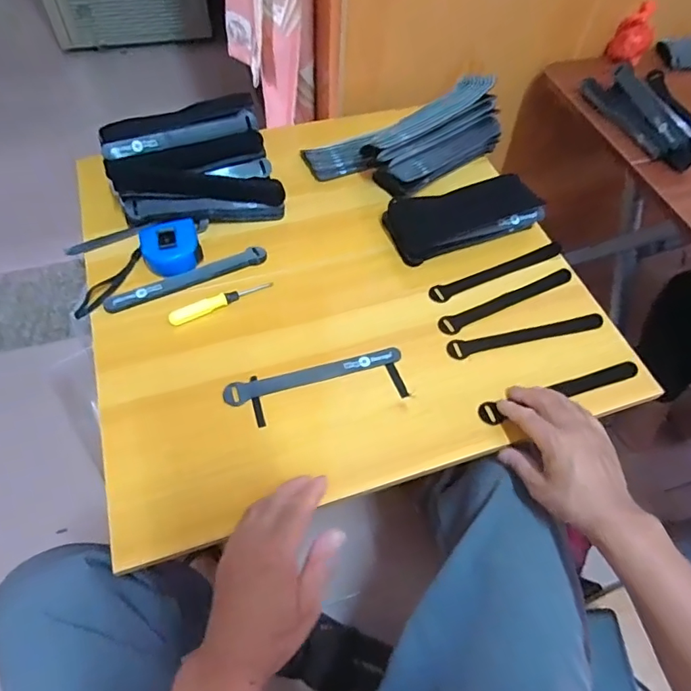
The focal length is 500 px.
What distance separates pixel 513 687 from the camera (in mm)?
455

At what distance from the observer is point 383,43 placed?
79.4 centimetres

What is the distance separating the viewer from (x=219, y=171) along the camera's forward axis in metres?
0.665

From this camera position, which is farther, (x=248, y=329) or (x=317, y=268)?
(x=317, y=268)

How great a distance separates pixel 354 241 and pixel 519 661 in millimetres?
502

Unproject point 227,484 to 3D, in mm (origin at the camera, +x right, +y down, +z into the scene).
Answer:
(-116, 138, 493)

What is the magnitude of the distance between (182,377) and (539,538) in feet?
1.320

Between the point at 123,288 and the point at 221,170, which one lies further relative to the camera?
the point at 221,170

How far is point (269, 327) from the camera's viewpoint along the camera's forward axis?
585 mm

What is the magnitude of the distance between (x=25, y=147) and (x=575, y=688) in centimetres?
219.6

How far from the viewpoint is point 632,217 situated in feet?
2.877

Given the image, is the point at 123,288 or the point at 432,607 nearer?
the point at 432,607

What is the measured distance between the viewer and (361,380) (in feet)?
1.821

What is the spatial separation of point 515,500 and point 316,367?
253 mm

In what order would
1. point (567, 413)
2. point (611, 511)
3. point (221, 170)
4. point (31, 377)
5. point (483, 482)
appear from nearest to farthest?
point (611, 511)
point (567, 413)
point (483, 482)
point (221, 170)
point (31, 377)

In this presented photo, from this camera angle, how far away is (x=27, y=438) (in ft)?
3.145

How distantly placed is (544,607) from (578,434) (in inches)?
6.55

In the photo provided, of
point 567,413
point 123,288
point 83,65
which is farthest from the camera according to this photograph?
point 83,65

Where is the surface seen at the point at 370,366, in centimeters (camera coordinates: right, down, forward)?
(2.8, 2.4, 56.6)

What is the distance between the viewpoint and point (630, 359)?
0.587 meters

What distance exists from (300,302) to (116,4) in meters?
1.612

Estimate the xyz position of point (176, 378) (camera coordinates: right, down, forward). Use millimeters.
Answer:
(-180, 35, 533)

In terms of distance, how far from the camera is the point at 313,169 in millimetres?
739
